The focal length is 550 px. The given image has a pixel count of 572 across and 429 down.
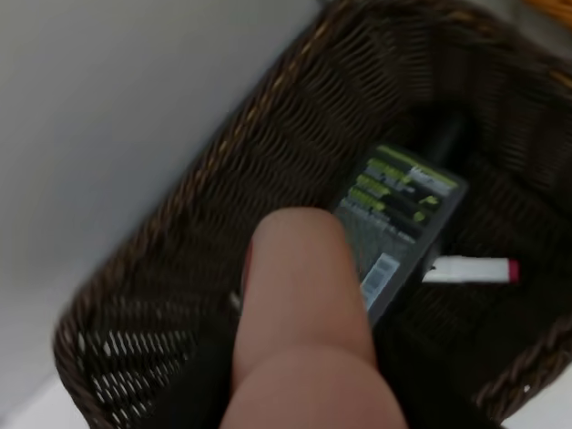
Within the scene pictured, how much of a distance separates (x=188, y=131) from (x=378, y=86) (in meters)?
0.114

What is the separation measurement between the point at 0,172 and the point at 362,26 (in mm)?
194

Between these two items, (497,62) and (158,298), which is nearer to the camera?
(497,62)

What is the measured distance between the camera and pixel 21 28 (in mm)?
229

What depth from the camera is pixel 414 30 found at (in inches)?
11.36

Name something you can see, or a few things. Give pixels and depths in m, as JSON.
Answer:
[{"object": "white pink-tipped marker", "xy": [470, 270], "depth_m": 0.315}]

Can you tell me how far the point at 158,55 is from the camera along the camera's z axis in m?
0.276

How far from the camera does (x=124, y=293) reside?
328 mm

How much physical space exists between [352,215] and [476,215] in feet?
0.261

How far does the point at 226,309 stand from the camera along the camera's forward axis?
0.380 meters

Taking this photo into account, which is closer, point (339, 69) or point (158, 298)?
point (339, 69)

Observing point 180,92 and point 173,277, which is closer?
point 180,92

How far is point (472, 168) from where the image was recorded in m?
0.332

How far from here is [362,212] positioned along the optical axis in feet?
0.999

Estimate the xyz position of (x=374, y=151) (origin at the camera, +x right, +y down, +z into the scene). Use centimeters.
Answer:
(5.1, -3.6, 31.6)

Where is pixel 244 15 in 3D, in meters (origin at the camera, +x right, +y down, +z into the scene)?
(-0.022, -0.105, 0.294)

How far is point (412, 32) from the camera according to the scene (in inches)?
11.42

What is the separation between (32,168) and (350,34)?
6.86 inches
